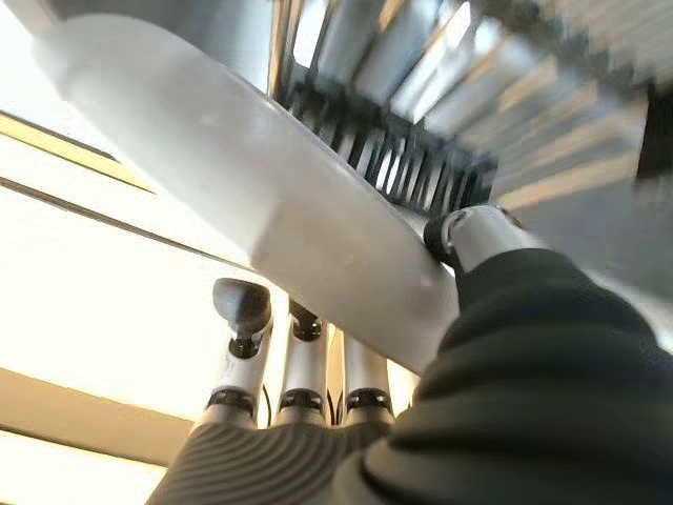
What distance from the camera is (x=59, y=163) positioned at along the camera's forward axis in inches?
12.95

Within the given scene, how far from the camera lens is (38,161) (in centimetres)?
32.5

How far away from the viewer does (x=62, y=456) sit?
31.1cm

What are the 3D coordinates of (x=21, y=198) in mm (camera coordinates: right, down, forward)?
(-306, -57, 321)

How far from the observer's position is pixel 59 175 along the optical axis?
329 mm

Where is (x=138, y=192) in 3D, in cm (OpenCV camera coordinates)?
(-20.4, -6.8, 34.7)

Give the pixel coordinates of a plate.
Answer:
(262, 222)

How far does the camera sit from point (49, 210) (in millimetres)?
327

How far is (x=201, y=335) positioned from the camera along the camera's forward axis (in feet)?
1.165

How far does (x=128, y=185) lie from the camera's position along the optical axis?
0.344m

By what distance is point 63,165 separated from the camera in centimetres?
33.0
